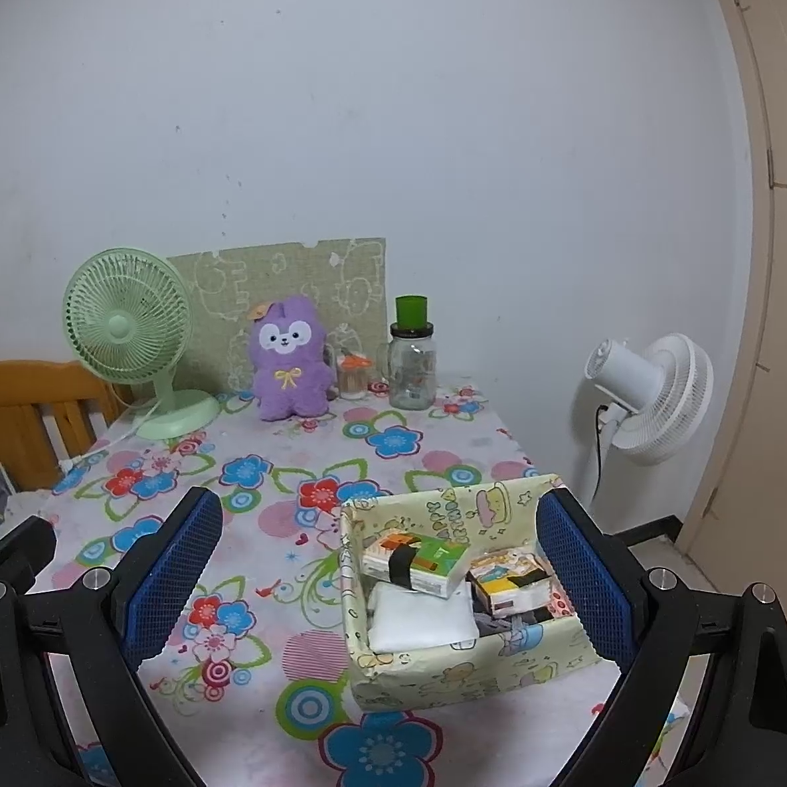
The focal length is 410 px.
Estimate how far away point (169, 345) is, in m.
0.562
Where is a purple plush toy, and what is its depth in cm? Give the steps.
Location: (287, 339)
Edge pixels: (251, 361), (322, 354)
Apparent size = √((322 - 251)² + (361 - 354)²) = 71 px
Physical size ≈ 12.5 cm
Distance from the camera = focal length × physical size / apparent size = 410 × 12.5 / 71 = 72.2 cm
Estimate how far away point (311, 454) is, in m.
0.577
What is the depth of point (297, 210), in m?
0.695
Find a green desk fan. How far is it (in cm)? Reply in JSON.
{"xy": [124, 299], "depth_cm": 50.2}
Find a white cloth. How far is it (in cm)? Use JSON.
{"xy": [408, 620], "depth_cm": 24.0}
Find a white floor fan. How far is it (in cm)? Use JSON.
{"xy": [659, 392], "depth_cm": 66.9}
